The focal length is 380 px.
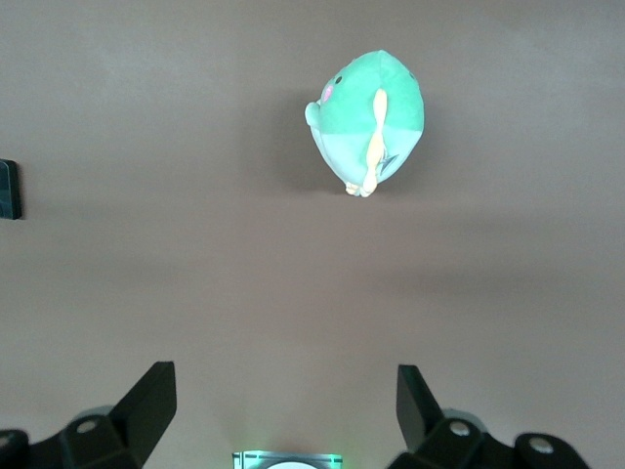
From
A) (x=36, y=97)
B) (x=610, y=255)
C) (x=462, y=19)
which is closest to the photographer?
(x=462, y=19)

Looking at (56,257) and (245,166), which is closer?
(245,166)

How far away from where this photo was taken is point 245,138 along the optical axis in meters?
0.520

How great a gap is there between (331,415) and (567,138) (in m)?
0.558

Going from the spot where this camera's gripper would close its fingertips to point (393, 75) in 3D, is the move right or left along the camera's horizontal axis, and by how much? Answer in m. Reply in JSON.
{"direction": "right", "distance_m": 0.081}

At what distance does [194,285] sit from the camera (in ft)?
1.906

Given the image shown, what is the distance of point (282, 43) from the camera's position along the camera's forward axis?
0.486 metres

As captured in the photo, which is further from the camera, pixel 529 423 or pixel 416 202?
pixel 529 423

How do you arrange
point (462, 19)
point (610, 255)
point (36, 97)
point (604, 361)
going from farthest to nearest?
1. point (604, 361)
2. point (610, 255)
3. point (36, 97)
4. point (462, 19)

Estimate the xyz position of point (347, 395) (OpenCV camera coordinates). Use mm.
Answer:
(54, 266, 629)

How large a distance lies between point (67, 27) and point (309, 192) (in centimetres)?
38.0

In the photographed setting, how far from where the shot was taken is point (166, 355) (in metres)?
0.616

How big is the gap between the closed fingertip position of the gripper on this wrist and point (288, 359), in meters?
0.472

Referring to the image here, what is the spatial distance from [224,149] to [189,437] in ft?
1.647

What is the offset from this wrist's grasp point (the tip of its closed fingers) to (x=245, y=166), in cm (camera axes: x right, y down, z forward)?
(-8.6, -15.7, 36.6)

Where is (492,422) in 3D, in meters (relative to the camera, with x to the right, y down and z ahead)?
(0.303, 0.318, 0.638)

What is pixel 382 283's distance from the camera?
1.883 feet

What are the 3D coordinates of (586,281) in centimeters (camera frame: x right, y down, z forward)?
(41.0, 6.9, 56.5)

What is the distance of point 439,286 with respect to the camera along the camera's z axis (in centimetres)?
57.3

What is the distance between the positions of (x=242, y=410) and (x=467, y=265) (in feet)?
1.447

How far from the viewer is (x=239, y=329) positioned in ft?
1.969

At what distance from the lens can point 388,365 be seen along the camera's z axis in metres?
0.612

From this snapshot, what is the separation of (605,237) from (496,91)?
27.2 cm

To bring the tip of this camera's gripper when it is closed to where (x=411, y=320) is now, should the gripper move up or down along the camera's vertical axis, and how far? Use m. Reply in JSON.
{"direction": "down", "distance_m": 0.073}

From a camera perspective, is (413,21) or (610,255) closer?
(413,21)

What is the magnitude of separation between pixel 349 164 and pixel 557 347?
0.486m

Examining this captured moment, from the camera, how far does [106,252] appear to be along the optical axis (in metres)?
0.569
